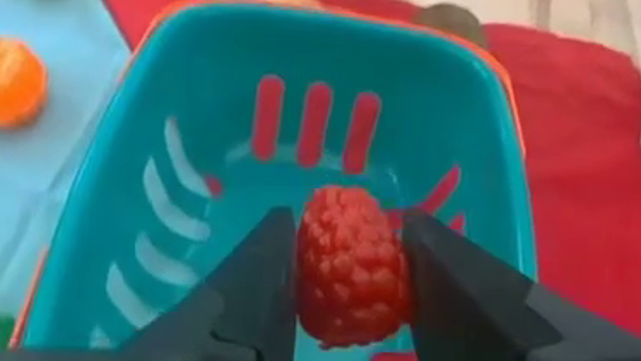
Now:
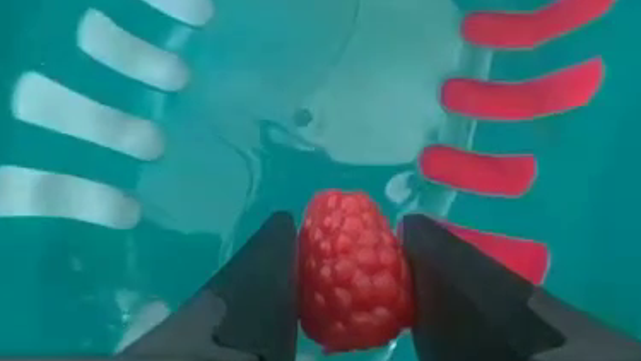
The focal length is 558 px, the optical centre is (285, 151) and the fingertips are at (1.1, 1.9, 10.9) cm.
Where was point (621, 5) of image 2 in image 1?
[462, 181]
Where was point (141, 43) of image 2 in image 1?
[166, 259]
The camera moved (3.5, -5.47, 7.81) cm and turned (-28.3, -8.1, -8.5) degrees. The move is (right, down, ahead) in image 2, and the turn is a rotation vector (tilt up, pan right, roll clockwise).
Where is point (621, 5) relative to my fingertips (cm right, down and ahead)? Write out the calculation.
Match in image 1: (462, 181)
Lens distortion: small
With the camera's turn undone = (462, 181) rotated by (28.3, 8.1, 8.5) degrees = (591, -80)
Disparity in y = -80 - 5 = -85 px
Pixels from centre = -80 - 151 = -231 px
Depth = (focal length × move down - pixels from centre × move ahead) / disparity = (558 × (-5.47) - (-231) × 7.81) / (-85) = (-3052.26 - (-1804.11)) / (-85) = -1248.15 / (-85) = 14.7 cm
Right of the camera ≈ 9.0 cm
Down from the camera ≈ -3.9 cm
From the fingertips = (right, down, depth) - fingertips = (9.0, -3.9, 14.7) - (1.1, 1.9, 10.9) = (7.9, -5.8, 3.8) cm
Would the fingertips close on that exact spot? no
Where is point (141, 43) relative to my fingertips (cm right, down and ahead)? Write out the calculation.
Match in image 1: (166, 259)
Lens distortion: small
With the camera's turn undone = (166, 259) rotated by (28.3, 8.1, 8.5) degrees = (252, -36)
Disparity in x = 252 - 141 = 111 px
Pixels from centre = 252 - 285 = -33 px
Depth = (focal length × move right - pixels from centre × move ahead) / disparity = (558 × 3.5 - (-33) × 7.81) / 111 = (1953 - (-257.73)) / 111 = 2210.73 / 111 = 19.9 cm
Right of the camera = (x - centre x) × depth / focal length = (141 - 285) × 19.9 / 558 = -5.1 cm
Down from the camera = (y - centre y) × depth / focal length = (43 - 151) × 19.9 / 558 = -3.9 cm
From the fingertips = (right, down, depth) - fingertips = (-5.1, -3.9, 19.9) - (1.1, 1.9, 10.9) = (-6.2, -5.8, 9.0) cm
Would the fingertips close on that exact spot? no
